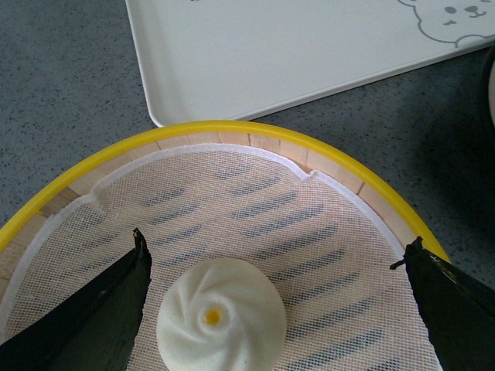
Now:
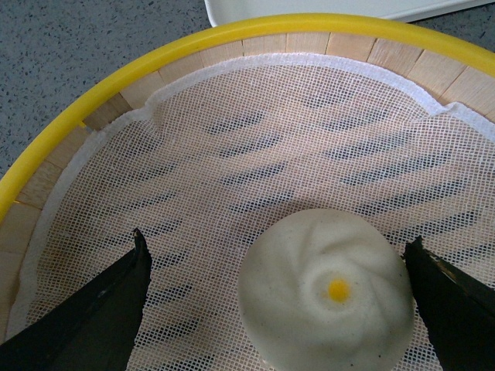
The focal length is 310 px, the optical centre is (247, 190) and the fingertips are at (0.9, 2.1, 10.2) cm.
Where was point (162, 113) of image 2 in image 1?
[106, 194]
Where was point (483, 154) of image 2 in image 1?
[342, 205]
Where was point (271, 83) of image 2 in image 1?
[188, 165]
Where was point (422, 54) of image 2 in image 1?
[281, 142]
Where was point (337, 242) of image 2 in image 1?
[217, 283]
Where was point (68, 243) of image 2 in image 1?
[32, 304]
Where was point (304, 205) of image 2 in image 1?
[215, 255]
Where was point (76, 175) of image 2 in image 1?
[38, 249]
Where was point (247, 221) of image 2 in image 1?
[172, 272]
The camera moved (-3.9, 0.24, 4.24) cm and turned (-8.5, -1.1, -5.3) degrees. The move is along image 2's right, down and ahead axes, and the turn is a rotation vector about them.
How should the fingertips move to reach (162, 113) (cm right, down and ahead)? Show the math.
Same point in image 1: (106, 194)
Lens distortion: small
With the camera's turn undone = (106, 194) rotated by (8.5, 1.1, 5.3) degrees = (114, 135)
Parallax in x = 114 - 162 = -48 px
Pixels from centre = 114 - 247 = -133 px
Depth = (focal length * move right - pixels from centre * move ahead) / parallax = (310 * (-3.9) - (-133) * 4.24) / (-48) = (-1209 - (-563.92)) / (-48) = -645.08 / (-48) = 13.4 cm
Right of the camera = (x - centre x) * depth / focal length = (162 - 247) * 13.4 / 310 = -3.7 cm
Down from the camera = (y - centre y) * depth / focal length = (113 - 190) * 13.4 / 310 = -3.3 cm
From the fingertips = (right, down, depth) - fingertips = (-3.7, -3.3, 13.4) - (0.9, 2.1, 10.2) = (-4.6, -5.4, 3.2) cm
Between the fingers? no
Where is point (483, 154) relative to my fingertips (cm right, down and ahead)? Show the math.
Same point in image 1: (342, 205)
Lens distortion: small
With the camera's turn undone = (342, 205) rotated by (8.5, 1.1, 5.3) degrees = (349, 168)
Parallax in x = 349 - 483 = -134 px
Pixels from centre = 349 - 247 = 102 px
Depth = (focal length * move right - pixels from centre * move ahead) / parallax = (310 * (-3.9) - 102 * 4.24) / (-134) = (-1209 - 432.48) / (-134) = -1641.48 / (-134) = 12.2 cm
Right of the camera = (x - centre x) * depth / focal length = (483 - 247) * 12.2 / 310 = 9.3 cm
Down from the camera = (y - centre y) * depth / focal length = (154 - 190) * 12.2 / 310 = -1.4 cm
From the fingertips = (right, down, depth) - fingertips = (9.3, -1.4, 12.2) - (0.9, 2.1, 10.2) = (8.4, -3.5, 2.0) cm
Between the fingers? no
